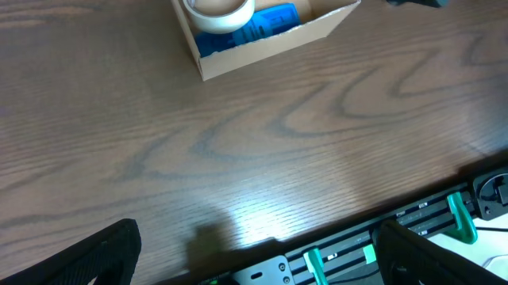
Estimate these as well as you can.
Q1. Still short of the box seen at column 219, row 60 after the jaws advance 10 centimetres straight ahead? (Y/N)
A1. Y.

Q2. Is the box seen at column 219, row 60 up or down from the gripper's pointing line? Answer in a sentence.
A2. To aim directly at the box seen at column 219, row 60, the end effector must shift, in its own frame, up.

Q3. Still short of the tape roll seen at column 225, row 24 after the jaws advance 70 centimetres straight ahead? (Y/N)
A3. N.

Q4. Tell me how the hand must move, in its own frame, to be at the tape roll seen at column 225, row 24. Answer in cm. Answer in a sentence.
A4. Using the gripper's own axes, the move from the fingertips to the tape roll seen at column 225, row 24 is 3.7 centimetres left, 6.5 centimetres up and 27.2 centimetres forward.

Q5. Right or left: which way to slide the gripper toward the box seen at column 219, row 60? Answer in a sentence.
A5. For alignment with the box seen at column 219, row 60, the direction of travel is left.

